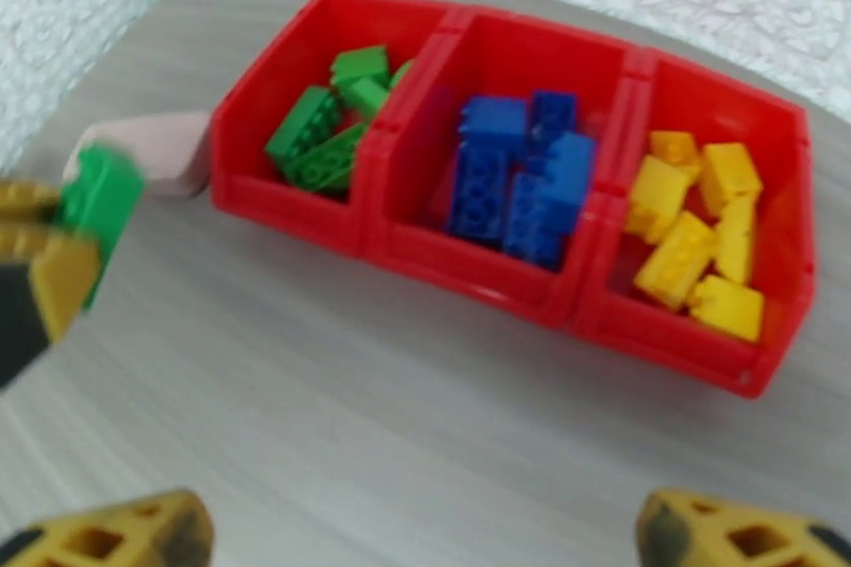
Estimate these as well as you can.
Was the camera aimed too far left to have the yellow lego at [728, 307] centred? Yes.
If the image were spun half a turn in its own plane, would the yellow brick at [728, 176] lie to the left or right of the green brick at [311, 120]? Left.
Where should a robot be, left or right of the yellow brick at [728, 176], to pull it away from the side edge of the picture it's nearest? Left.
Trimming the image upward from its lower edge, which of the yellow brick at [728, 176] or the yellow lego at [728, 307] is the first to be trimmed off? The yellow lego.
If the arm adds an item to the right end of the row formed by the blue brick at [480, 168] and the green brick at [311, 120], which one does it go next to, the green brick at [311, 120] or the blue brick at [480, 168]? The blue brick.
